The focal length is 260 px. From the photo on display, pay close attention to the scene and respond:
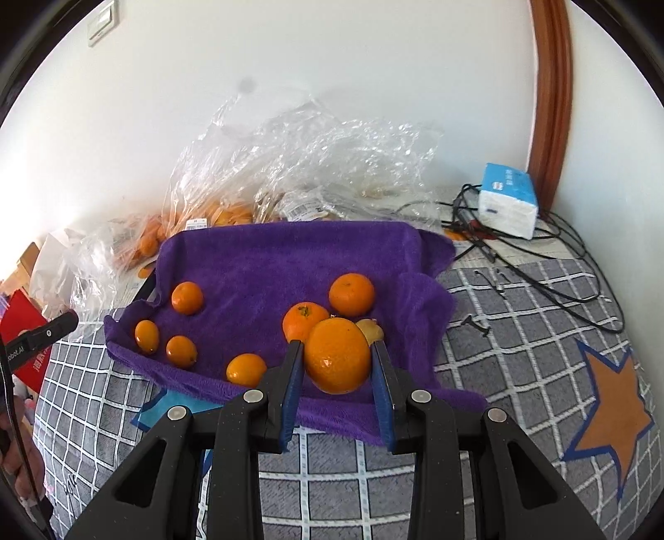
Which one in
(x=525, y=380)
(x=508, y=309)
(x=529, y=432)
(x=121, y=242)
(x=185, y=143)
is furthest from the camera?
(x=185, y=143)

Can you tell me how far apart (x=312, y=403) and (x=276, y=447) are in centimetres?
9.7

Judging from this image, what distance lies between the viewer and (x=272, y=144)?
0.34 m

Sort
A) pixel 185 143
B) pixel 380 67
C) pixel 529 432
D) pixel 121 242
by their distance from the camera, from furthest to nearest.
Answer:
pixel 185 143, pixel 121 242, pixel 380 67, pixel 529 432

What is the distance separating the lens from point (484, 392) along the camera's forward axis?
167 millimetres

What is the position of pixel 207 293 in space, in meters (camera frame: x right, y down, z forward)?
(-0.155, 0.013, 0.281)

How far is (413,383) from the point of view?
8.6 centimetres

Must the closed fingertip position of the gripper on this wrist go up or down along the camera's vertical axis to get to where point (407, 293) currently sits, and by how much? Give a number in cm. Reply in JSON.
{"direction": "up", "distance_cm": 2.7}

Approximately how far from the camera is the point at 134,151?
33.1 centimetres

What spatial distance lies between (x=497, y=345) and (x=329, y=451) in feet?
0.54

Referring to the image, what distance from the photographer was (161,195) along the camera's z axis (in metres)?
0.40

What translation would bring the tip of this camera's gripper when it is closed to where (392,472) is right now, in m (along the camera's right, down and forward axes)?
(0.039, 0.098, 0.014)

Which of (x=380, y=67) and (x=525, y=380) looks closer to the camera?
(x=525, y=380)

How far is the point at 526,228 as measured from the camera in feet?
0.92

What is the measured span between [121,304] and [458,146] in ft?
2.01

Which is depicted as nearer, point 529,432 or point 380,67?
point 529,432

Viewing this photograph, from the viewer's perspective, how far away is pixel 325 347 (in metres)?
0.11

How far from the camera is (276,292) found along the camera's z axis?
0.27m

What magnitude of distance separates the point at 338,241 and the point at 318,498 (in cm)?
25.8

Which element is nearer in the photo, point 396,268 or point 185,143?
point 396,268

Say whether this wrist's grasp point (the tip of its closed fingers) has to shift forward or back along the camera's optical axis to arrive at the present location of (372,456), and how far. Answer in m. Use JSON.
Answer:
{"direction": "forward", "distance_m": 0.025}

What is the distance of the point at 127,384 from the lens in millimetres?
204

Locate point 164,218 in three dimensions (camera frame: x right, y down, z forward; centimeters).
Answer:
(-30.7, -11.5, 37.3)

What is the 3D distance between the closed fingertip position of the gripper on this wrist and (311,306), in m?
0.09

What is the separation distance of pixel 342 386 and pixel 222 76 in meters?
0.44

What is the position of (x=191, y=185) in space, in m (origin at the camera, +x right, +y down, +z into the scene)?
(-0.242, -0.161, 0.354)

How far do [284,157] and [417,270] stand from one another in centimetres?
26.2
